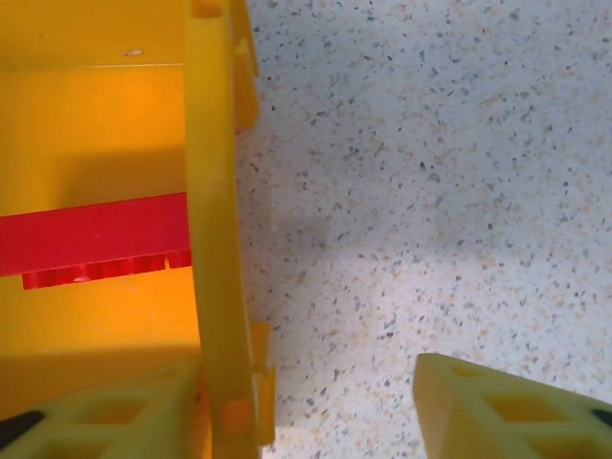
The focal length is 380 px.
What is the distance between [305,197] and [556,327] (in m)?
0.122

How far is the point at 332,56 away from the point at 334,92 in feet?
0.051

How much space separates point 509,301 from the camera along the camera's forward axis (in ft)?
0.523

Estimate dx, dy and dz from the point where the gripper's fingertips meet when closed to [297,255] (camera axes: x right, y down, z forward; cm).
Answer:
(-0.5, -2.5, 6.3)

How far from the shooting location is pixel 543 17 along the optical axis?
164 mm

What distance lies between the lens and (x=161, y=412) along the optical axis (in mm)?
62

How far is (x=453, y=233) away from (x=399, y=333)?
48 millimetres

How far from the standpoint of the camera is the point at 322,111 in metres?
0.159

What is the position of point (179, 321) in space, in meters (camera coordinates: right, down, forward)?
(-0.052, 0.036, 0.152)

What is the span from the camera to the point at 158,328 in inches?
5.95

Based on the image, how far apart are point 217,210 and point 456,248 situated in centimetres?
11.7

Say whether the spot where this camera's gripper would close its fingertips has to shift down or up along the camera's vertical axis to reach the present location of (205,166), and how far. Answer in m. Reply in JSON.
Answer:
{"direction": "up", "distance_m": 0.048}

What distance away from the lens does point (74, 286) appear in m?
0.150

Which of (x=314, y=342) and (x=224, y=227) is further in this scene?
(x=314, y=342)

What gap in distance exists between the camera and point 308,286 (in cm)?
15.6

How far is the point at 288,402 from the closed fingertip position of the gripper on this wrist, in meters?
0.072

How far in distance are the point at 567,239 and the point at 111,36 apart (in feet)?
0.659

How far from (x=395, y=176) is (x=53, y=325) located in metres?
0.153

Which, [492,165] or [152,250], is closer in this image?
[152,250]

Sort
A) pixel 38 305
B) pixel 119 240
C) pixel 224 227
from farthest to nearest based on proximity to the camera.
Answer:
pixel 38 305
pixel 119 240
pixel 224 227

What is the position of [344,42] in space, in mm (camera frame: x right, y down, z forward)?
(16, -82, 160)

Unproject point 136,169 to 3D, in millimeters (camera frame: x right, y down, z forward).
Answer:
(-70, -26, 152)

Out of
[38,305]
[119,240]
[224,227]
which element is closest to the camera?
[224,227]

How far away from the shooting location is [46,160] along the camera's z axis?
5.93 inches

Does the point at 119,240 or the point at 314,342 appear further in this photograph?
the point at 314,342

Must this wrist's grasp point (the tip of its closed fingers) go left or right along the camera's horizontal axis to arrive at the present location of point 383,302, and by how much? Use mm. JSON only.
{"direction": "right", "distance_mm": 31}

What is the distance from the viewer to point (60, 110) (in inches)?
5.95
